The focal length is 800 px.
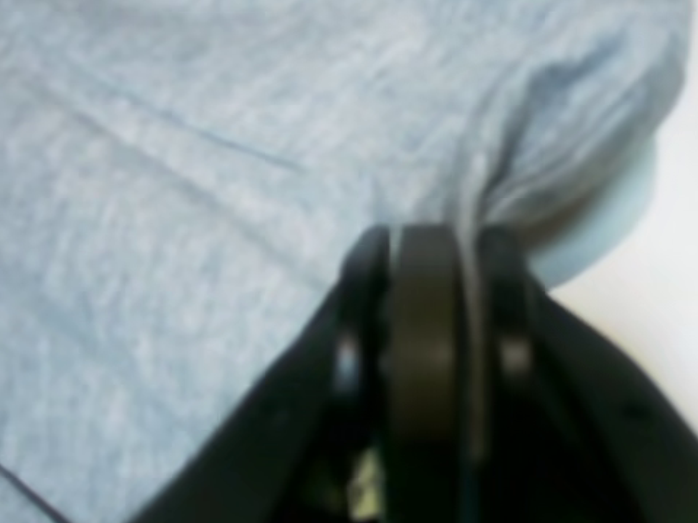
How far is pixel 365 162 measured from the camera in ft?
0.464

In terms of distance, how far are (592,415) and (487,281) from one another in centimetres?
2.9

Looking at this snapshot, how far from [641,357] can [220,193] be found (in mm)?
80

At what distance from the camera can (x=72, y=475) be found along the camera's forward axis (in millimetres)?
146

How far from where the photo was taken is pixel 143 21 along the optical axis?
0.538 ft

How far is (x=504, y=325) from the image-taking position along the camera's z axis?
95 mm

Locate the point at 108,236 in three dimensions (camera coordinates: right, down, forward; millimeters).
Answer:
(-42, -4, 151)

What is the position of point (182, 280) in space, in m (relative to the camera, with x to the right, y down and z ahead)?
(-0.028, 0.004, 0.144)

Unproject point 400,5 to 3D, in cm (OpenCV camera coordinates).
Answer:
(1.0, -4.5, 14.9)

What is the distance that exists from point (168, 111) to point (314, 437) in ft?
0.304

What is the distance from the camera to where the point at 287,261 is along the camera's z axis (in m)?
0.140

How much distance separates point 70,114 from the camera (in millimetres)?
162

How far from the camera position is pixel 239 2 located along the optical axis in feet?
0.523

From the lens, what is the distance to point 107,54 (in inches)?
6.45

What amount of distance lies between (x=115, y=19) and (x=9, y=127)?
0.029 m

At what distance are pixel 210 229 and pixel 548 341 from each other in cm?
7.3

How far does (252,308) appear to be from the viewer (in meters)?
0.139
